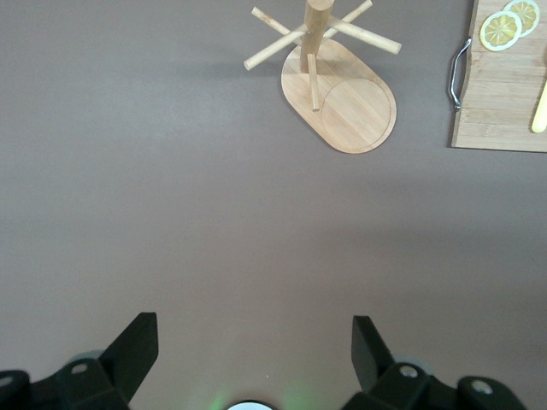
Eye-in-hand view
Sweeping your eyes across from the right edge, would the thin wooden dowel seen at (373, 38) be seen after or before the midpoint?
A. after
B. before
Answer:
B
Would cropping away the right half of this picture keep the thin wooden dowel in view?
A. yes
B. no
Answer:
B
